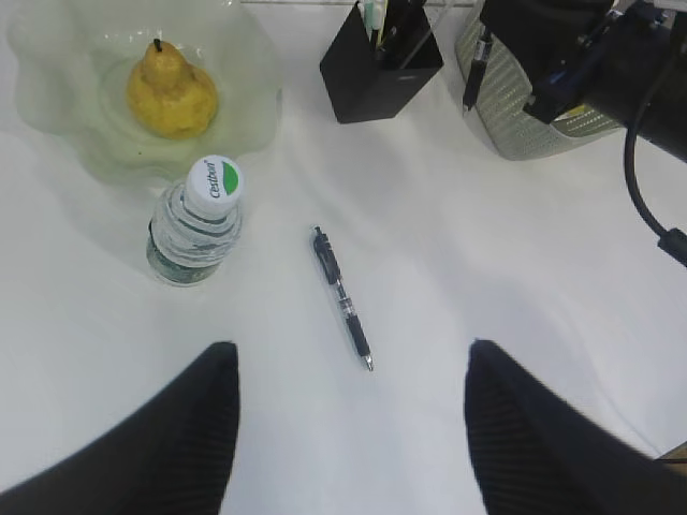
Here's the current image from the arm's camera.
Of the spot at column 556, row 402 and the spot at column 369, row 98, which has the smaller depth?
(A) the spot at column 556, row 402
(B) the spot at column 369, row 98
(A)
Tell me the distance between the camera and the spot at column 378, row 307.
(A) 525 millimetres
(B) 269 millimetres
(A)
Report the depth value at the spot at column 258, row 141.
(A) 473 millimetres
(B) 240 millimetres
(C) 337 millimetres
(A)
So how far away from us is the spot at column 395, row 471 in this picture?
(A) 325 millimetres
(B) 484 millimetres
(B)
How far off is the spot at column 378, row 307 from the spot at column 93, row 107?
(A) 1183 millimetres
(B) 319 millimetres
(C) 166 millimetres
(D) 615 millimetres
(B)
